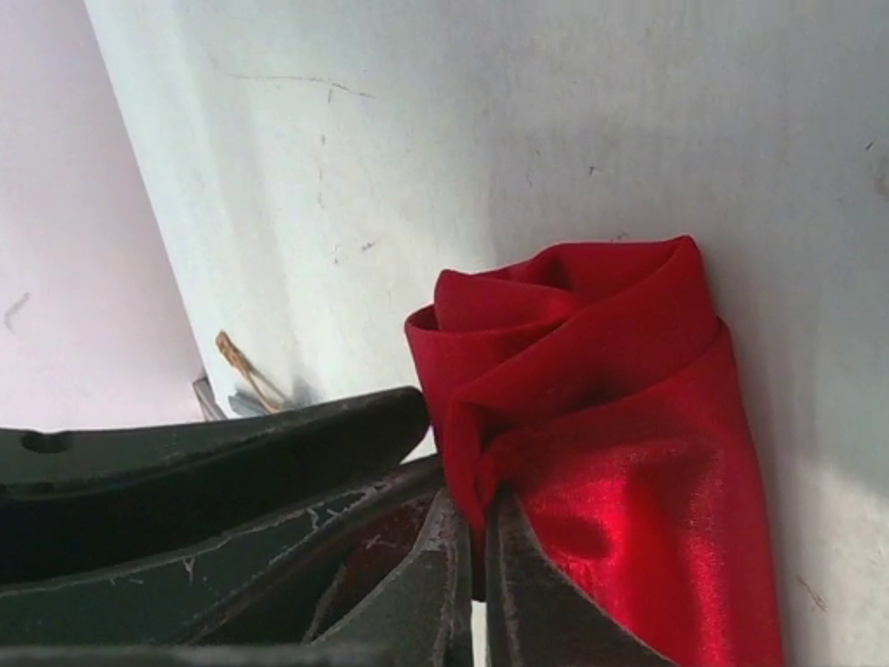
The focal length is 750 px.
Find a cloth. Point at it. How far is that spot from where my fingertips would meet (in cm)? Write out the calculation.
Where the fingertips would meet: pixel (481, 502), depth ≈ 14.9 cm
Cloth: pixel (572, 348), depth ≈ 12.0 cm
Forward = object depth - fingertip depth = 12.0 - 14.9 = -2.9 cm
Right of the fingertips ≈ 1.5 cm
Down from the fingertips ≈ -2.8 cm
Total distance = sqrt(forward^2 + right^2 + down^2) = sqrt((-2.9)^2 + 1.5^2 + (-2.8)^2) = 4.3 cm
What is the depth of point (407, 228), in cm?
22.1
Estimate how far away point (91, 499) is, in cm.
13.3
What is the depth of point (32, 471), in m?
0.128
